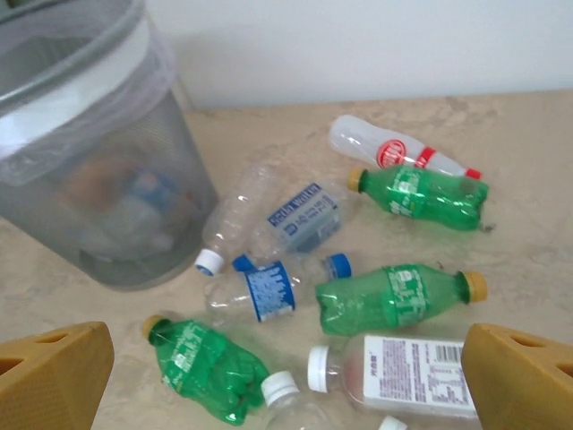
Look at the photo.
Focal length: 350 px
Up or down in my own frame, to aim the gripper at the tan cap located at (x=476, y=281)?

down

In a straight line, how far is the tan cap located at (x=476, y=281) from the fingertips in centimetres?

29.9 centimeters

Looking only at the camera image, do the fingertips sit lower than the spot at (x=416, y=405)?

no

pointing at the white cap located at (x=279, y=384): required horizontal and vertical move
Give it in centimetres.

0.6 centimeters left, 20.1 centimeters down

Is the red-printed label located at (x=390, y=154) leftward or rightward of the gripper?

right

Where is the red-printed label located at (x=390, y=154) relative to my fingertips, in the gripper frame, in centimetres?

13.4 centimeters right, 6.7 centimeters down, 37.9 centimeters forward

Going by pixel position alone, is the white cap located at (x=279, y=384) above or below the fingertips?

below

